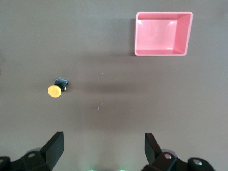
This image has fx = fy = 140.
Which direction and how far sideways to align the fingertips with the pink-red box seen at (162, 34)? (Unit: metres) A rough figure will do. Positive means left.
-0.16
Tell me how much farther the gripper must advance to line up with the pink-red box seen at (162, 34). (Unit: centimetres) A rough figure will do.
29
